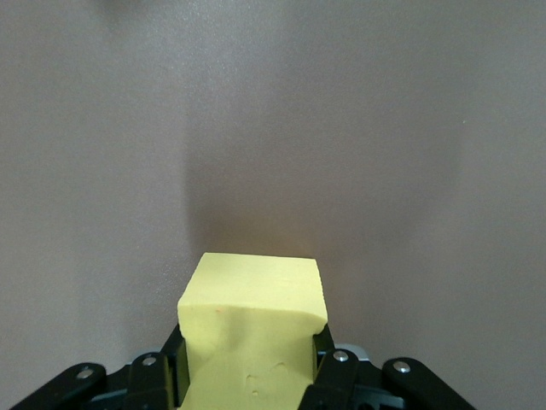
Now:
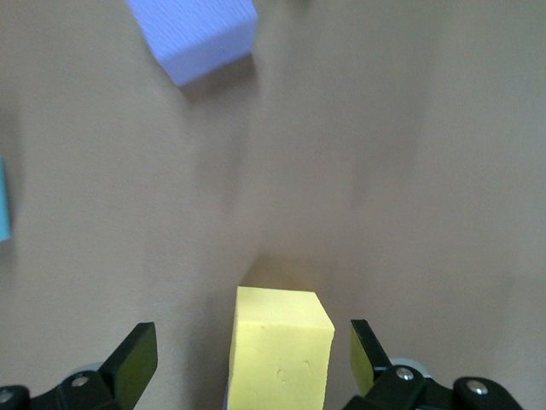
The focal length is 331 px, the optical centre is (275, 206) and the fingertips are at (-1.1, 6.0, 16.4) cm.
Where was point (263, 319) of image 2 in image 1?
[221, 298]
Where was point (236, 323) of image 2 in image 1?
[179, 306]
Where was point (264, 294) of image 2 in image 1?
[238, 262]
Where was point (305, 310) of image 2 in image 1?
[292, 284]
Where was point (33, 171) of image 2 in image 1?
out of view
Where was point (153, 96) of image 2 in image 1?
out of view
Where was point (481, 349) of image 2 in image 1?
out of view
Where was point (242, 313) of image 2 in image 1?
[192, 291]
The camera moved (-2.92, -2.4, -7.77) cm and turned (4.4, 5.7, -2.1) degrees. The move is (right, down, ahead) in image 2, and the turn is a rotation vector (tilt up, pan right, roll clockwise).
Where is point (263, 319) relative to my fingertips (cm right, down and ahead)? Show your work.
Match in image 1: (221, 298)
Lens distortion: small
Corrected for the turn = (221, 298) rotated by (-4.4, -5.7, 2.1) degrees = (181, 326)
Disparity in x = 181 − 263 = -82 px
Pixels from centre = 181 − 275 = -94 px
Depth = (focal length × move right − pixels from centre × move ahead) ÷ disparity = (331 × (-2.92) − (-94) × (-7.77)) ÷ (-82) = (-966.52 − 730.38) ÷ (-82) = -1696.9 ÷ (-82) = 20.7 cm
Right of the camera = (x − centre x) × depth ÷ focal length = (263 − 275) × 20.7 ÷ 331 = -0.8 cm
Down from the camera = (y − centre y) × depth ÷ focal length = (319 − 206) × 20.7 ÷ 331 = 7.1 cm
From the fingertips = (right, down, depth) − fingertips = (-0.8, 7.1, 20.7) − (-1.1, 6.0, 16.4) = (0.3, 1.1, 4.3) cm
Would the fingertips close on that exact spot? no
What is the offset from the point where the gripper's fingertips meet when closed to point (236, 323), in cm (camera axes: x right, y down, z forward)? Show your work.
Match in image 1: (179, 306)
Lens distortion: small
Corrected for the turn = (179, 306) rotated by (-4.4, -5.7, 2.1) degrees = (135, 334)
Disparity in x = 135 − 236 = -101 px
Pixels from centre = 135 − 275 = -140 px
Depth = (focal length × move right − pixels from centre × move ahead) ÷ disparity = (331 × (-2.92) − (-140) × (-7.77)) ÷ (-101) = (-966.52 − 1087.8) ÷ (-101) = -2054.32 ÷ (-101) = 20.3 cm
Right of the camera = (x − centre x) × depth ÷ focal length = (236 − 275) × 20.3 ÷ 331 = -2.4 cm
Down from the camera = (y − centre y) × depth ÷ focal length = (323 − 206) × 20.3 ÷ 331 = 7.2 cm
From the fingertips = (right, down, depth) − fingertips = (-2.4, 7.2, 20.3) − (-1.1, 6.0, 16.4) = (-1.3, 1.2, 3.9) cm
Would the fingertips close on that exact spot? no
